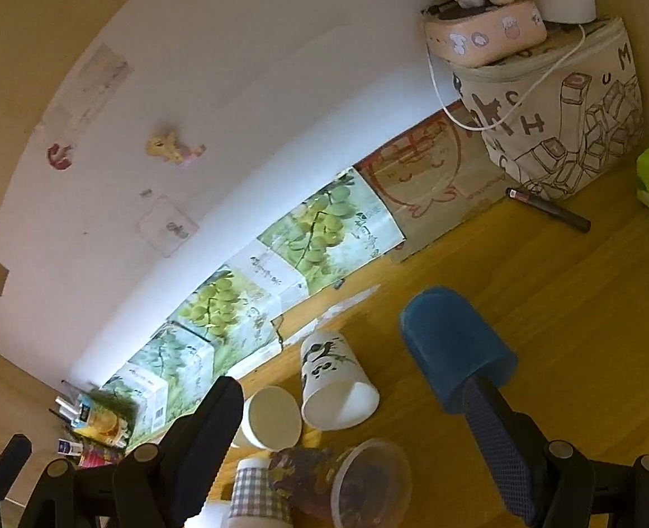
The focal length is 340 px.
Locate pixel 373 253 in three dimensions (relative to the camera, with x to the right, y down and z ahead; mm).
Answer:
(63, -13, 446)

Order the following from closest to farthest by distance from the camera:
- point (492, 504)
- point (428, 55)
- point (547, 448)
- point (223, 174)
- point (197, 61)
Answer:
point (547, 448), point (492, 504), point (197, 61), point (428, 55), point (223, 174)

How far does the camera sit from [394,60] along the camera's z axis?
332 millimetres

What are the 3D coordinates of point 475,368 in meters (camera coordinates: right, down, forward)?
(0.106, 0.072, 0.218)

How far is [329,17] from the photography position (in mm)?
295

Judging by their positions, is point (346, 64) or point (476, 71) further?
point (346, 64)

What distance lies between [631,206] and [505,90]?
17.8cm

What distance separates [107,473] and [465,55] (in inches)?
13.95

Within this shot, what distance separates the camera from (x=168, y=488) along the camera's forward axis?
6.3 cm

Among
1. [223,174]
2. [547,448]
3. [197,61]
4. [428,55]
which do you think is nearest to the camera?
[547,448]

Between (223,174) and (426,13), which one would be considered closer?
(426,13)

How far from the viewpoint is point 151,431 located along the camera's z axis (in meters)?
0.550

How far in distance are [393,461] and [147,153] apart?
1.342ft

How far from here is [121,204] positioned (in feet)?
1.258

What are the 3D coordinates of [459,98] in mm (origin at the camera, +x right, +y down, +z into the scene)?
(160, -205, 366)

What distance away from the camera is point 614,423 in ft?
0.547

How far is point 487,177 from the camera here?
15.55 inches

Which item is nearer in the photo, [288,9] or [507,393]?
[507,393]

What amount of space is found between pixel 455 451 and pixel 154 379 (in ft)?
1.894

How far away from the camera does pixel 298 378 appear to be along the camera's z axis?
0.400 m

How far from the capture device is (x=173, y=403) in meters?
0.552

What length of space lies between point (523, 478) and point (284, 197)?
1.299 ft

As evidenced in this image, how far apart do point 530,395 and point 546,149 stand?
0.227 metres
